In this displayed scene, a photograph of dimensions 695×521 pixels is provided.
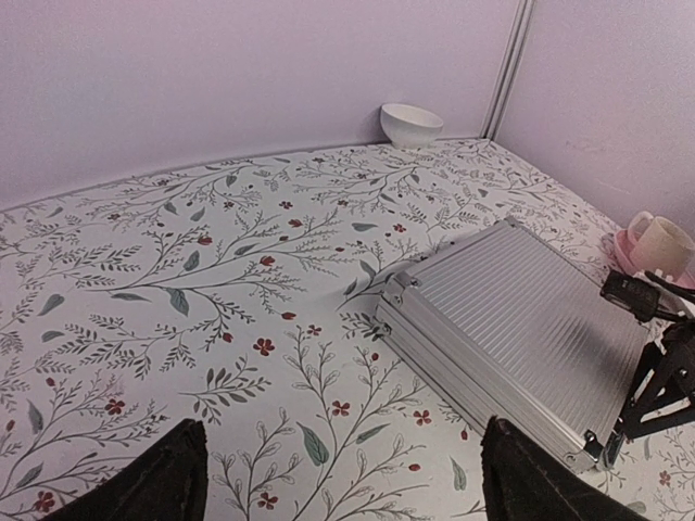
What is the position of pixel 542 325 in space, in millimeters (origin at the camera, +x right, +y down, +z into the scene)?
(158, 55, 264)

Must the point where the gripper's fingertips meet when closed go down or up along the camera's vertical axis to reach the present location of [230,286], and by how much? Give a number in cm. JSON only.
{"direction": "up", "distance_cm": 2.4}

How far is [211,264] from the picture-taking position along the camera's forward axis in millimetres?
349

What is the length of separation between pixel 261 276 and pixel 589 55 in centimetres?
80.1

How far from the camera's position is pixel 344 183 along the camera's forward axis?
1.700ft

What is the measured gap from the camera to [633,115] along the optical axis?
0.564 meters

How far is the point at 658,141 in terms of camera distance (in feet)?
1.752

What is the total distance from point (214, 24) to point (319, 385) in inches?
18.20

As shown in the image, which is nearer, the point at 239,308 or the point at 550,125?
the point at 239,308

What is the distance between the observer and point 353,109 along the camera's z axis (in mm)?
632

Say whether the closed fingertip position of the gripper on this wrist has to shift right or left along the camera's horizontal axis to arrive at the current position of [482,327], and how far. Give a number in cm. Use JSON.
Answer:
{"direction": "right", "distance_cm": 10.0}

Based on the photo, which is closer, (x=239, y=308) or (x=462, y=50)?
(x=239, y=308)

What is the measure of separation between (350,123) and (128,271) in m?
0.472

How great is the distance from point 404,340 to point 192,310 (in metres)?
0.181

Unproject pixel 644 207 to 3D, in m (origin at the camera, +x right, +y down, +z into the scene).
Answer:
(0.632, -0.101, 0.599)

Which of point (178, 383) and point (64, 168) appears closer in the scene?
point (178, 383)

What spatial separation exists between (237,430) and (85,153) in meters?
0.429

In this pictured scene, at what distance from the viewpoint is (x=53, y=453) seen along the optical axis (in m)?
0.175

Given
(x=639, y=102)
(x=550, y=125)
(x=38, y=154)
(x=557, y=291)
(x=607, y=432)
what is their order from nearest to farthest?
(x=607, y=432), (x=557, y=291), (x=38, y=154), (x=639, y=102), (x=550, y=125)

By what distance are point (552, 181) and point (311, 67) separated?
54.3cm

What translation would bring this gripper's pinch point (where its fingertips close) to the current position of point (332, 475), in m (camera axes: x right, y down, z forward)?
(-0.008, 0.092, 0.120)

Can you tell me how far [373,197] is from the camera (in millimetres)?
500

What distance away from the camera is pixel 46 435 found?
7.16 inches

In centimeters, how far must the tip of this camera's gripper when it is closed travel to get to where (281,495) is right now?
14.9

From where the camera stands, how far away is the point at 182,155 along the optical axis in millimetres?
509

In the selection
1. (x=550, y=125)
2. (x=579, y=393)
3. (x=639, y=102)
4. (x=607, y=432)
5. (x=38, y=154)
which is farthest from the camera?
(x=550, y=125)

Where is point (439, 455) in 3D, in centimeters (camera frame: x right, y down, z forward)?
(6.8, 14.3, 23.4)
